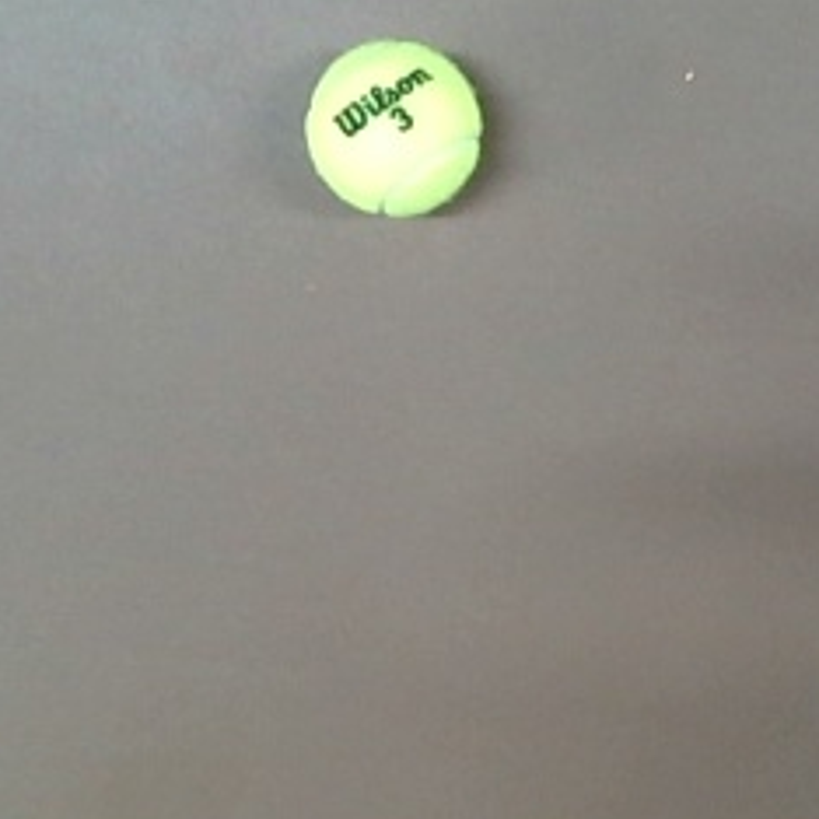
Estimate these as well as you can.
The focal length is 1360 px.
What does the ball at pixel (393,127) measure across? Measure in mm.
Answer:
about 68mm
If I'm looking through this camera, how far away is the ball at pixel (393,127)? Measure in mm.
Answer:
about 514mm
